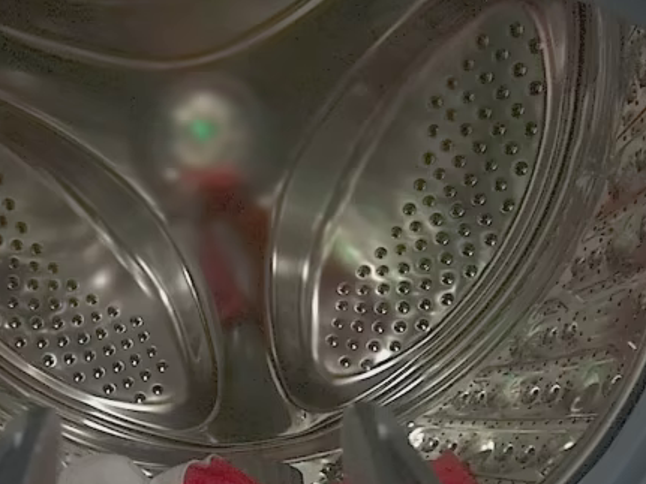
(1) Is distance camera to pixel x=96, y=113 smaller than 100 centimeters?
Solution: Yes
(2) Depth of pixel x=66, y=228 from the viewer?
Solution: 52.9 centimeters
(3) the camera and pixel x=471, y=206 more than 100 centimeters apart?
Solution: No
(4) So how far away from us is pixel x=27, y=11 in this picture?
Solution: 47.2 centimeters
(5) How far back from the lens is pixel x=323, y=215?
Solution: 53.0 centimeters
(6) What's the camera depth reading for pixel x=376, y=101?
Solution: 50.3 centimeters
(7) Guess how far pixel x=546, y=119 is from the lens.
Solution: 49.4 centimeters
